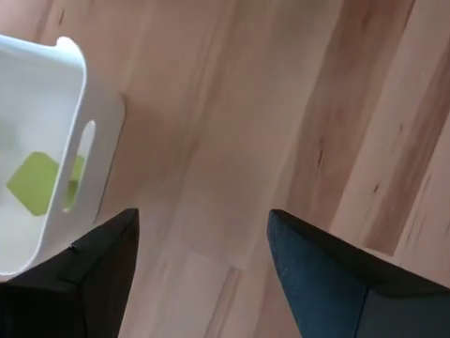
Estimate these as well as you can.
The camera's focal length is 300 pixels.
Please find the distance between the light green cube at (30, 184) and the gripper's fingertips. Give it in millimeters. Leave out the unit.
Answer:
190
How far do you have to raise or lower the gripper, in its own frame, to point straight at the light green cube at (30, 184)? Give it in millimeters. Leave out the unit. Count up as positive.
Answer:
-38
